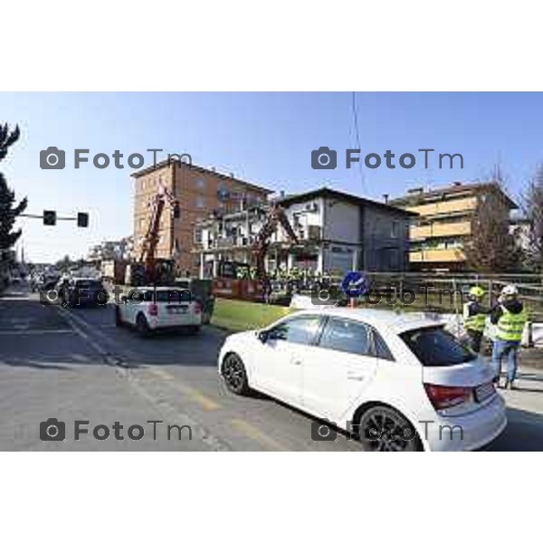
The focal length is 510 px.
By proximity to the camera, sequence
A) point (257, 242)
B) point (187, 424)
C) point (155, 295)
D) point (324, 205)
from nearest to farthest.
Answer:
point (187, 424), point (155, 295), point (257, 242), point (324, 205)

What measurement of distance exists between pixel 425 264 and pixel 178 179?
105 feet

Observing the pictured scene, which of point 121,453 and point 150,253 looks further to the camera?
point 150,253

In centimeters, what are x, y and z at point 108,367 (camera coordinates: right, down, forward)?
(-304, 179, 954)

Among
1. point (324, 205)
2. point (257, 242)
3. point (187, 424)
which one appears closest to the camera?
point (187, 424)

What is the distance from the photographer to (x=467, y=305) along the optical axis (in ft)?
32.2

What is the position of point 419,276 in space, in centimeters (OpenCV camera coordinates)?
(637, 21, 2209)

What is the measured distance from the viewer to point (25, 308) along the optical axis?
82.1 ft

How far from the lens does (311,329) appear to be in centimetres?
635

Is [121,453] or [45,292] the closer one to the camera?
[121,453]

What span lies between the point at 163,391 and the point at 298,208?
32.1 metres

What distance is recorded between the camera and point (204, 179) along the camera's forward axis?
65.7 metres

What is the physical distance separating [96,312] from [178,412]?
15.9m

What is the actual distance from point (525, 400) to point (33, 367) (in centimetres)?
849

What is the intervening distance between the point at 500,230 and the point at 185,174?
137ft

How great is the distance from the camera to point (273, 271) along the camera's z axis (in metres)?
34.8

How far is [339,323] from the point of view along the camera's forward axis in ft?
19.8

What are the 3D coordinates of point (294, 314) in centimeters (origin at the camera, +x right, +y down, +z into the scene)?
(31, 57, 681)

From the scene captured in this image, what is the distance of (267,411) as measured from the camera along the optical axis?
6.77 m

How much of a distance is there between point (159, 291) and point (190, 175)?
52.7m

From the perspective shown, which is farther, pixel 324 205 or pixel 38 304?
pixel 324 205

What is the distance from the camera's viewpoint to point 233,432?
5.94m

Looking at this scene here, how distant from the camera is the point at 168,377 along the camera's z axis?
28.6ft
